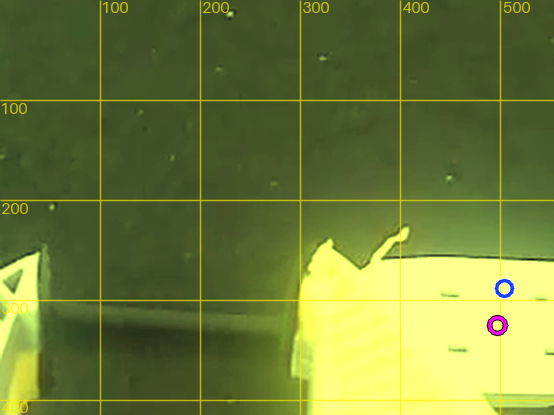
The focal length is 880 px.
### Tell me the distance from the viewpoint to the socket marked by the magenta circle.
The estimated depth of the socket marked by the magenta circle from the camera is 203mm.

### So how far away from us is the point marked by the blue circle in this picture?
From where the picture was taken, the point marked by the blue circle is about 207mm away.

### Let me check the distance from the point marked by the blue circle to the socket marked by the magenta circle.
distance from the point marked by the blue circle to the socket marked by the magenta circle is roughly 9mm

